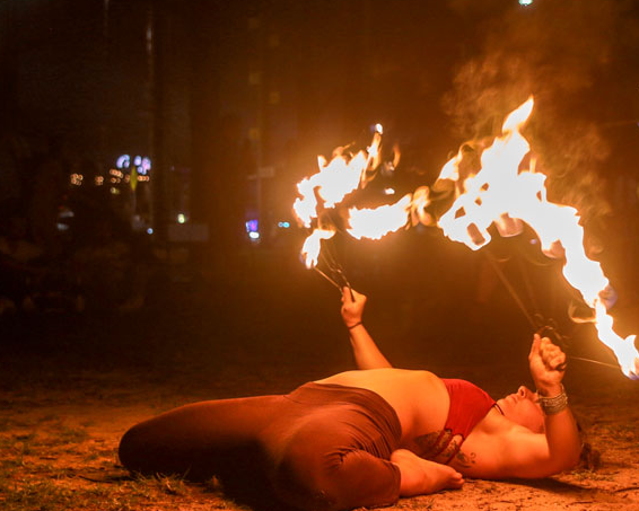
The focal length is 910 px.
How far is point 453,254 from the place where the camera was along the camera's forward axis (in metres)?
13.9

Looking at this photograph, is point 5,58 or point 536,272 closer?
point 536,272

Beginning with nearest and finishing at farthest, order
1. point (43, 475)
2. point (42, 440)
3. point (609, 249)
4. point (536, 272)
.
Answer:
point (43, 475) → point (42, 440) → point (609, 249) → point (536, 272)

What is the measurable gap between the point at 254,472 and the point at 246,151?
16.1 m

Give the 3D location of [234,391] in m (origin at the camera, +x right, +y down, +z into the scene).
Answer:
(-0.66, 1.05, 7.02)

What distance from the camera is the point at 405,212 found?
4.90 m

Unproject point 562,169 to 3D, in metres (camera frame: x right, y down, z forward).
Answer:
(3.06, -1.08, 11.34)

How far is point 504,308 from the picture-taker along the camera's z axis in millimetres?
12749

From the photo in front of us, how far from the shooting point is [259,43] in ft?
114

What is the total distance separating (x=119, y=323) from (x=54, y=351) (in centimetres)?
246

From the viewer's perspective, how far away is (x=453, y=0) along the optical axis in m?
16.5

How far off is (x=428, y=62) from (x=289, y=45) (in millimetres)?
27779

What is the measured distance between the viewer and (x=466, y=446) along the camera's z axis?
4228mm

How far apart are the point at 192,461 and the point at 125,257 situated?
9.35m

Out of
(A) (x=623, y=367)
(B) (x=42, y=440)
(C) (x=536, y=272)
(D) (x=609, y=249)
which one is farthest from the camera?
(C) (x=536, y=272)

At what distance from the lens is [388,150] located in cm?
1591

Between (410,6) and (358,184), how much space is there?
1464cm

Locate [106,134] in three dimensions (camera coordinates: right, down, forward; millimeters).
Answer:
(-6673, -3791, 28502)

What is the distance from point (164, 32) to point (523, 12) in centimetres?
690

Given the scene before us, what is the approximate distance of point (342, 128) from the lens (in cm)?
2130

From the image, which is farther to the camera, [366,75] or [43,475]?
[366,75]

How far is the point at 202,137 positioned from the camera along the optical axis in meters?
15.6

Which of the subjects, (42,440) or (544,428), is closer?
(544,428)
